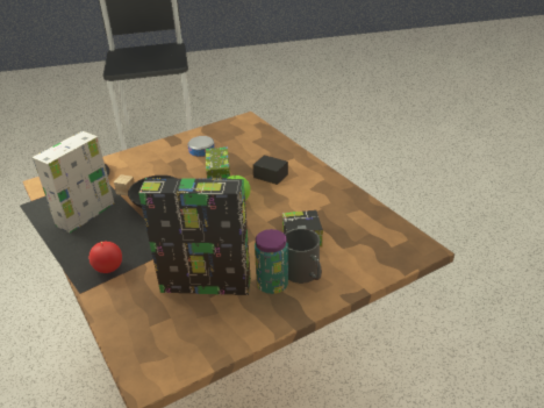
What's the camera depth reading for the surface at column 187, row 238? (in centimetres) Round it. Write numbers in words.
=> One hundred thirteen centimetres
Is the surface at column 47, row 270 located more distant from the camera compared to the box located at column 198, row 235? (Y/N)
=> Y
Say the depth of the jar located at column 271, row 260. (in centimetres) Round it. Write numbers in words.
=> One hundred sixteen centimetres
